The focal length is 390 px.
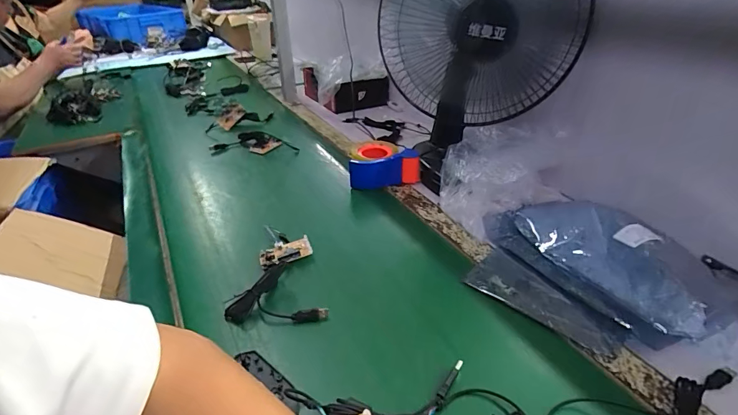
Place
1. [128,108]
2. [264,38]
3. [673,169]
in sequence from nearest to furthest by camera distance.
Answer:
[673,169] → [128,108] → [264,38]

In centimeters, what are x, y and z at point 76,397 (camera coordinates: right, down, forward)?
(-17.5, 11.4, 23.5)

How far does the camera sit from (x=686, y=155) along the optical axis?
615mm

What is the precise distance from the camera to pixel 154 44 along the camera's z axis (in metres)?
2.36

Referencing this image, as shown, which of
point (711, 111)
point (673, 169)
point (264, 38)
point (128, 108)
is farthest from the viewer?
point (264, 38)

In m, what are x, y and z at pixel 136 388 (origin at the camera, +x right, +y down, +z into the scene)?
(-0.151, 0.118, 0.255)

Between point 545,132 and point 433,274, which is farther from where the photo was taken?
point 545,132

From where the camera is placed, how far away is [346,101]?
1276 mm

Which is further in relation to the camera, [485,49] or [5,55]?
[5,55]

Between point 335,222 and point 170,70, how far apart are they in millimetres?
1528

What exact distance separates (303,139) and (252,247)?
1.680 feet

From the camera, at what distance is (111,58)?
204.5 centimetres

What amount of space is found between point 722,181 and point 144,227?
3.099 feet

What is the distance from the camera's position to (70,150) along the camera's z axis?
3.690 ft

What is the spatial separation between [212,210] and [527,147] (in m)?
0.61

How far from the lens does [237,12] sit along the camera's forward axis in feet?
7.26

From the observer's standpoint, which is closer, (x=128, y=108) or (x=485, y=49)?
(x=485, y=49)

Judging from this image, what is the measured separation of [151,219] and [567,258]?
2.299ft

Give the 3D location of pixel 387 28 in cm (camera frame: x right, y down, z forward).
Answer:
(3.2, -30.8, 67.6)

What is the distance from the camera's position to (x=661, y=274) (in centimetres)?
54.0

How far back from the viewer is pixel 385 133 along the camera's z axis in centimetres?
110.6

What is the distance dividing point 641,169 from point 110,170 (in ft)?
4.34

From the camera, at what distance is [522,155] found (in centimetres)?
72.7
